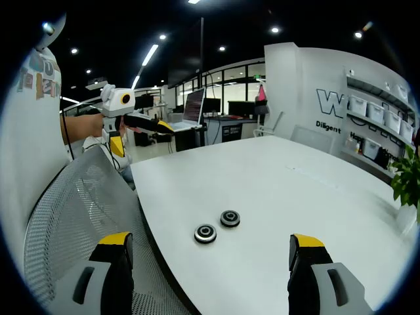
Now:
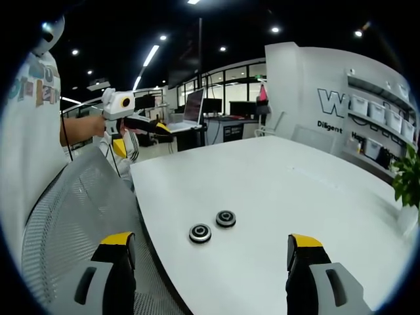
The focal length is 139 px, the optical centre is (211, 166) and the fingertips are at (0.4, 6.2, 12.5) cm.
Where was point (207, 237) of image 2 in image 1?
[212, 238]
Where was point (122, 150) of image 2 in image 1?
[119, 149]
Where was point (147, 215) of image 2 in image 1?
[150, 215]
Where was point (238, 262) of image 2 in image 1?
[243, 262]
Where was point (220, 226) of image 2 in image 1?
[225, 226]
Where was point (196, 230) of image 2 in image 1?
[201, 230]
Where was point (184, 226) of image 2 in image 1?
[188, 226]
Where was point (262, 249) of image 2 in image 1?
[266, 248]
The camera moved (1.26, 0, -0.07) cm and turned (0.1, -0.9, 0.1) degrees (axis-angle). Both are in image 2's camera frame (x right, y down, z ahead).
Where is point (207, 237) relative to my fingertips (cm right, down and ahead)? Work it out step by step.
Same point in image 1: (212, 238)
Lens distortion: small
Without the rotation = (212, 238) rotated by (-0.1, 0.9, -0.1) degrees = (214, 238)
Shift in x = 214 - 207 = 7 px, too small to triangulate
Depth by eye ~ 23.2 cm
Right of the camera ~ -0.8 cm
Down from the camera ~ 13.1 cm
Offset = (right, down, depth) - fingertips = (-0.8, 13.1, 23.2) - (0.4, 6.2, 12.5) = (-1.2, 6.9, 10.7) cm
Between the fingers? no
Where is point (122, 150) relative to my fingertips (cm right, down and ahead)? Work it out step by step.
Same point in image 1: (119, 149)
Lens distortion: too large to triangulate
Depth by eye ~ 24.4 cm
Right of the camera ~ -18.5 cm
Down from the camera ~ -3.3 cm
Offset = (right, down, depth) - fingertips = (-18.5, -3.3, 24.4) - (0.4, 6.2, 12.5) = (-18.9, -9.5, 11.9) cm
Between the fingers? no
